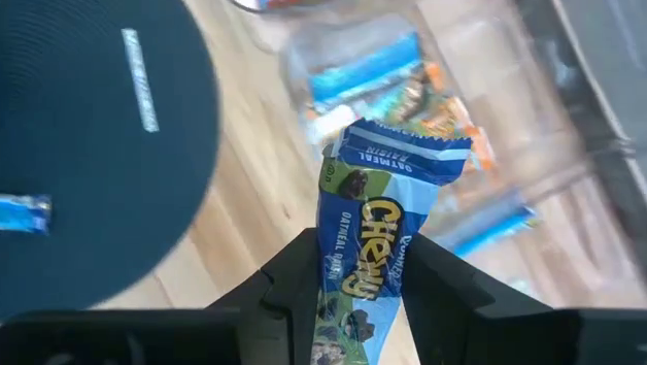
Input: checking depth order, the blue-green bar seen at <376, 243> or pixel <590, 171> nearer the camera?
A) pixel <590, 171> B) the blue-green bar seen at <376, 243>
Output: B)
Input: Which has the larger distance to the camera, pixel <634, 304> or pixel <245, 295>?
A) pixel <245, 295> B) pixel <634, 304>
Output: B)
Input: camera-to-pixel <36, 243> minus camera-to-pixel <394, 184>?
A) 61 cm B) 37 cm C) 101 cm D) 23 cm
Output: D)
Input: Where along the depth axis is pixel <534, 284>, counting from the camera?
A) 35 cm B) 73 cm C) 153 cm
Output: A)
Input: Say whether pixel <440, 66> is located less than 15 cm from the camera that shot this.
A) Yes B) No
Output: B)
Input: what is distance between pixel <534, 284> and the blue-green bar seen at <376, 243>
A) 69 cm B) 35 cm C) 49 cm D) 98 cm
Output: B)
